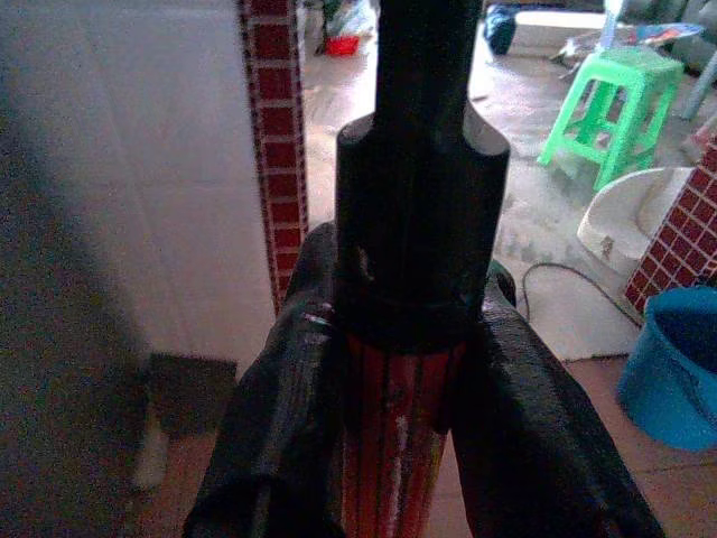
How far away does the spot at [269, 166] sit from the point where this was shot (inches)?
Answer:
25.9
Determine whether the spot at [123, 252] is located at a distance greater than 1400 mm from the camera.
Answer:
no
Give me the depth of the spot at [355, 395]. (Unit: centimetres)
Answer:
7.8
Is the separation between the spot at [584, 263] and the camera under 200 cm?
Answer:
yes
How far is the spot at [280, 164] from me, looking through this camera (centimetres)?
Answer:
65.9
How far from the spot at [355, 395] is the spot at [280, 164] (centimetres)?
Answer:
61.7
